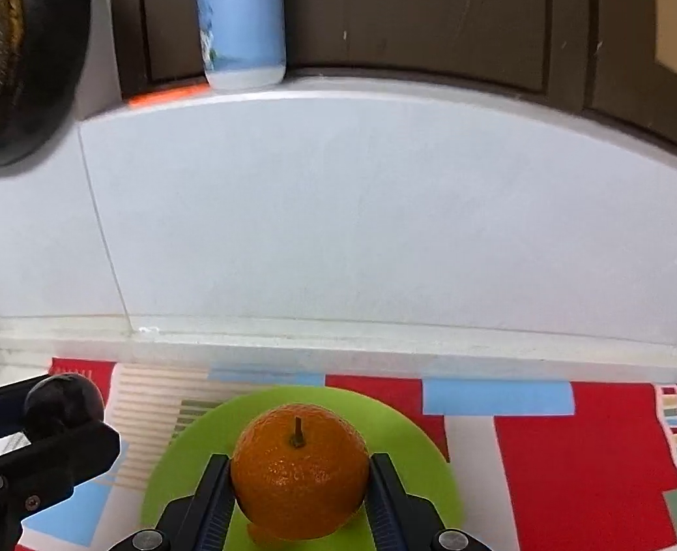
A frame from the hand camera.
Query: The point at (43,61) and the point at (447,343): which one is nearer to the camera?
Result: the point at (43,61)
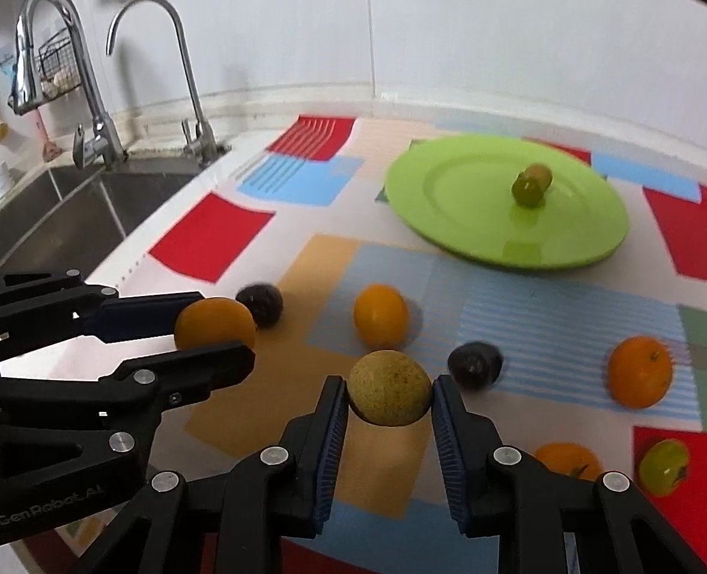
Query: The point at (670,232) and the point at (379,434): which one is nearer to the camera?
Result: the point at (379,434)
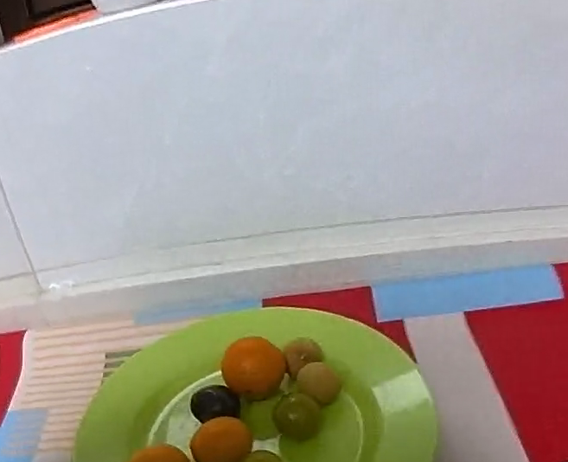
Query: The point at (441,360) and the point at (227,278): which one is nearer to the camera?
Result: the point at (441,360)
